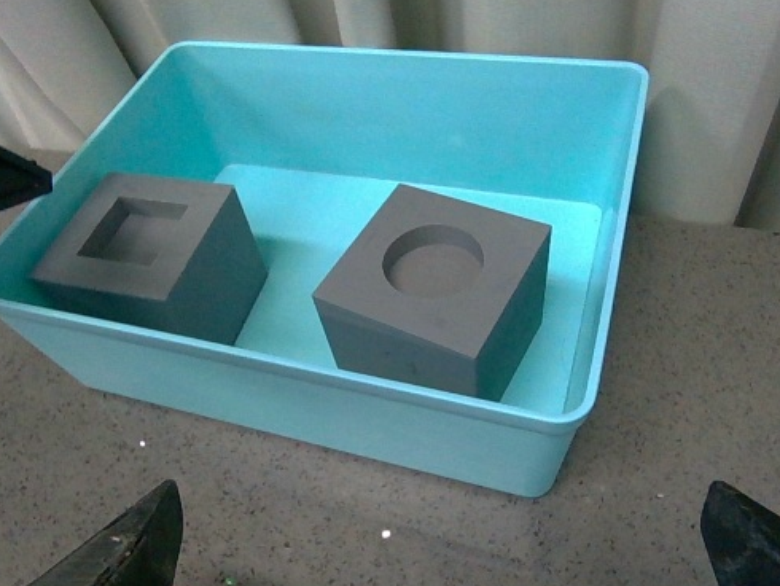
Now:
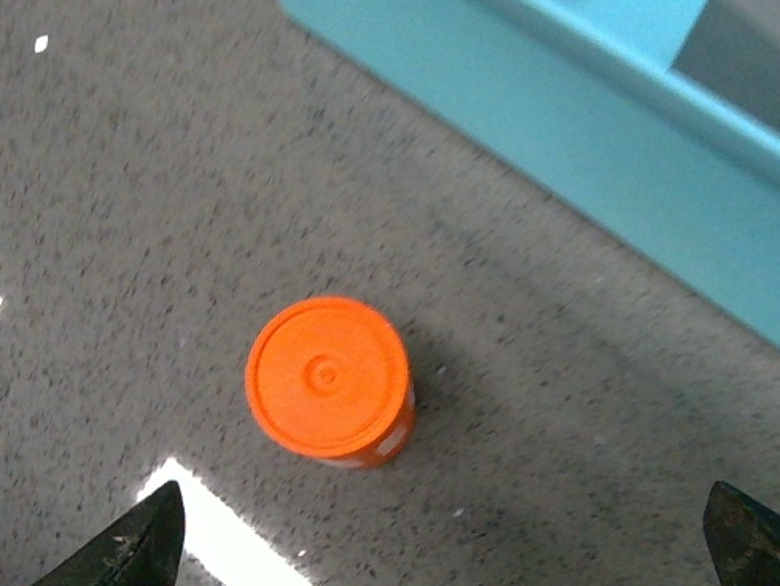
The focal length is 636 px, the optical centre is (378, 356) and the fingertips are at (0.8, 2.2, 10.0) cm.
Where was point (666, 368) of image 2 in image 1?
[416, 533]
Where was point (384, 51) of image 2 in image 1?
[149, 390]
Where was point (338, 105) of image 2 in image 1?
[135, 434]
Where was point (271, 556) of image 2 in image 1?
out of view
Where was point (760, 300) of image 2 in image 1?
[458, 464]
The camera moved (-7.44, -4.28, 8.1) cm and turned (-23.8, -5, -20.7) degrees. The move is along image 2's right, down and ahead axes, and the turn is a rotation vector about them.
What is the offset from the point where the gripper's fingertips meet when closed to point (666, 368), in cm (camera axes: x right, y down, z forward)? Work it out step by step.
Match in image 1: (416, 533)
Lens distortion: small
Corrected for the turn = (416, 533) rotated by (23.8, 5, 20.7) degrees = (453, 282)
Disparity in x = 453 − 666 = -213 px
Pixels from centre = 453 − 378 = 75 px
Depth = (focal length × move right − pixels from centre × move ahead) / disparity = (636 × (-7.44) − 75 × 8.1) / (-213) = (-4731.84 − 607.5) / (-213) = -5339.34 / (-213) = 25.1 cm
Right of the camera = (x − centre x) × depth / focal length = (666 − 378) × 25.1 / 636 = 11.4 cm
Down from the camera = (y − centre y) × depth / focal length = (368 − 356) × 25.1 / 636 = 0.5 cm
Offset = (right, down, depth) − fingertips = (11.4, 0.5, 25.1) − (0.8, 2.2, 10.0) = (10.6, -1.7, 15.1) cm
Between the fingers? no
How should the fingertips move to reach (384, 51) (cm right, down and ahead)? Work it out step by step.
Match in image 1: (149, 390)
Lens distortion: small
Corrected for the turn = (149, 390) rotated by (23.8, 5, 20.7) degrees = (244, 42)
Disparity in x = 244 − 384 = -140 px
Pixels from centre = 244 − 378 = -134 px
Depth = (focal length × move right − pixels from centre × move ahead) / disparity = (636 × (-7.44) − (-134) × 8.1) / (-140) = (-4731.84 − (-1085.4)) / (-140) = -3646.44 / (-140) = 26.0 cm
Right of the camera = (x − centre x) × depth / focal length = (384 − 378) × 26.0 / 636 = 0.2 cm
Down from the camera = (y − centre y) × depth / focal length = (51 − 356) × 26.0 / 636 = -12.5 cm
Offset = (right, down, depth) − fingertips = (0.2, -12.5, 26.0) − (0.8, 2.2, 10.0) = (-0.6, -14.7, 16.0) cm
Between the fingers? no
